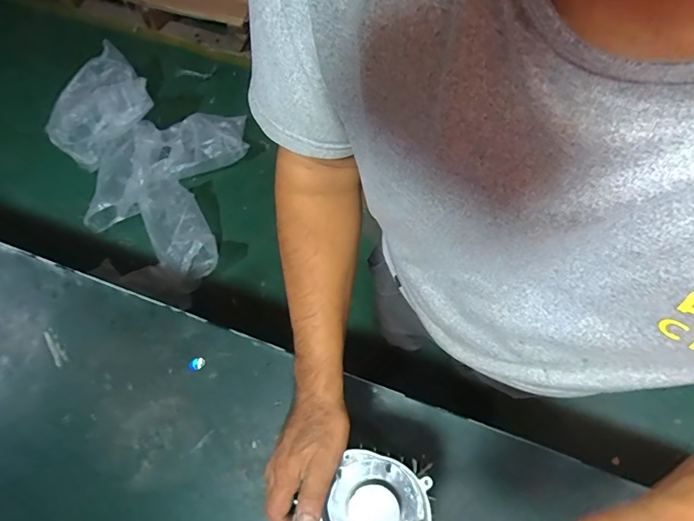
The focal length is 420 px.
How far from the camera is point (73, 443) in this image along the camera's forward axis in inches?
26.15

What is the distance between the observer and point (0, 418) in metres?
0.674

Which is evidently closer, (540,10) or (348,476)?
(540,10)

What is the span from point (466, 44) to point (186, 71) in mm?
2145

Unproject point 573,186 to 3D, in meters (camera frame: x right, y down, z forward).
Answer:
(0.094, -0.031, 0.176)

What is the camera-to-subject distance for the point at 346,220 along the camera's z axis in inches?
16.36

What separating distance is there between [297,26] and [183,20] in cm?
220.1

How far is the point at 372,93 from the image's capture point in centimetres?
22.3

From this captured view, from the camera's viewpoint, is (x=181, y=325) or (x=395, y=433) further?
(x=181, y=325)

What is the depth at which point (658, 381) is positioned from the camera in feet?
0.918

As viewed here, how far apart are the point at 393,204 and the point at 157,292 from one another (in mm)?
1286

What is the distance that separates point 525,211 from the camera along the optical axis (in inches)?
7.77

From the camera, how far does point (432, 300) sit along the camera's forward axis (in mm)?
356

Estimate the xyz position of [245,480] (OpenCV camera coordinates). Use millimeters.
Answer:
(-149, 325, 624)

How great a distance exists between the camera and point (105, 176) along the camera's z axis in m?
1.654

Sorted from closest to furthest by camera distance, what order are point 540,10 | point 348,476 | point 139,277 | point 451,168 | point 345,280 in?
point 540,10
point 451,168
point 345,280
point 348,476
point 139,277

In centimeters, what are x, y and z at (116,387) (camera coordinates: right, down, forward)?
(-37.6, 20.7, 69.2)

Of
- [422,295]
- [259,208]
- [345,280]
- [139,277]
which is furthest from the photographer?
[259,208]

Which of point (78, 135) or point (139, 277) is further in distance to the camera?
point (78, 135)

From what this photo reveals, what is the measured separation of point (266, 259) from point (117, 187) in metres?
0.669

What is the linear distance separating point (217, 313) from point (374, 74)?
1294 mm

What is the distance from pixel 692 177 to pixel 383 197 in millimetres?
166

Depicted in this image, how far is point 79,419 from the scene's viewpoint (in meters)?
0.676
